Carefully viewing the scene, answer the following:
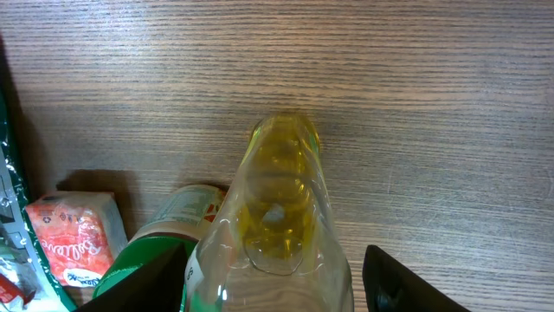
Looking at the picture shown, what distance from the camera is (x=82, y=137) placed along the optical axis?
196 mm

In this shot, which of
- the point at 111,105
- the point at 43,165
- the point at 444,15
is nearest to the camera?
the point at 444,15

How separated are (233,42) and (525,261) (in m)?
0.259

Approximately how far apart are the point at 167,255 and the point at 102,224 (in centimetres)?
14.2

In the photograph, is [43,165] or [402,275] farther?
[43,165]

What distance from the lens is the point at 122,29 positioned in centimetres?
16.8

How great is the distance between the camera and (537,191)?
0.186m

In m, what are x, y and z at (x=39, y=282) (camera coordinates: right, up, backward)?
(-0.199, -0.108, -0.235)

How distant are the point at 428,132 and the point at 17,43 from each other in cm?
26.6

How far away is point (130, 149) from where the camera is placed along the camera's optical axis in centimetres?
19.7

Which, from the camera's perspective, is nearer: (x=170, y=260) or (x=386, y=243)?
(x=170, y=260)

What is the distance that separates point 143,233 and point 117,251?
3.21 inches

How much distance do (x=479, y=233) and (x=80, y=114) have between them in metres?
0.294

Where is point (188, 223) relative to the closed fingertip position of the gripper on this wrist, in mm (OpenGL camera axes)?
(-47, -3, -60)

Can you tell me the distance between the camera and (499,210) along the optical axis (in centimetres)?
19.3

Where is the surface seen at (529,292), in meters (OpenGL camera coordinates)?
(0.198, -0.106, -0.216)

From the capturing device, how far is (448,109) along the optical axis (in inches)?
6.72

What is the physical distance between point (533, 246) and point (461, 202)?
67 mm

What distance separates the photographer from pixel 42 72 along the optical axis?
0.595ft

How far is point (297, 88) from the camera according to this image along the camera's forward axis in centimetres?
17.3

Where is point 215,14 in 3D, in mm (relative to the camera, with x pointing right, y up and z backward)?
(-34, 81, -161)

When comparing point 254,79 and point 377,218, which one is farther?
point 377,218

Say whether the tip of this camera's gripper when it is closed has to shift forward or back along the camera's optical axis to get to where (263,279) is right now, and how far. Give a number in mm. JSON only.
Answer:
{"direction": "back", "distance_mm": 30}

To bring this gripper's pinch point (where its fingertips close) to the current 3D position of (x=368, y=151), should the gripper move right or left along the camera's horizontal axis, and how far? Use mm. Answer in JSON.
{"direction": "right", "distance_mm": 62}

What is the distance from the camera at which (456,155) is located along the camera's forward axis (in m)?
0.181

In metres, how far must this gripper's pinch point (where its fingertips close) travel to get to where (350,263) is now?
0.146

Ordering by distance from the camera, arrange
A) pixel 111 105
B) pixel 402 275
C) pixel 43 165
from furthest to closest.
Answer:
pixel 43 165 > pixel 111 105 > pixel 402 275
